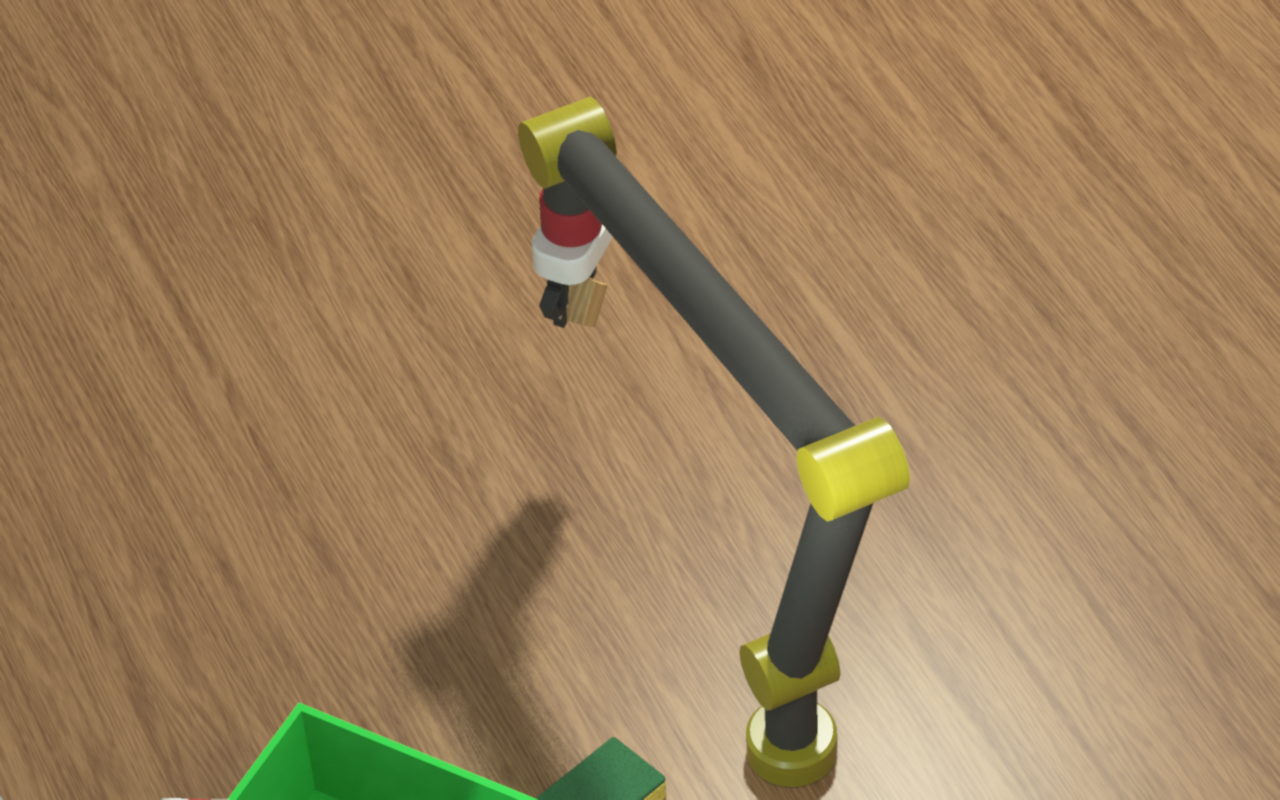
How far is the spot at pixel (389, 386) from me, looking through this camera? Answer in a sentence.
The range from the camera to the spot at pixel (389, 386) is 3.81 m.
The spot at pixel (844, 404) — depth? Answer in a sentence.
The camera's distance to the spot at pixel (844, 404) comes out to 3.76 m.
The spot at pixel (172, 545) — depth? Answer in a sentence.
The spot at pixel (172, 545) is at a depth of 3.68 m.
Let me know the depth of the spot at pixel (433, 759). Answer in a sentence.
The spot at pixel (433, 759) has a depth from the camera of 3.34 m.
Length of the straight line joining the spot at pixel (39, 351) and the spot at pixel (677, 265)? Answer in a sentence.
The vector from the spot at pixel (39, 351) to the spot at pixel (677, 265) has a length of 0.91 m.
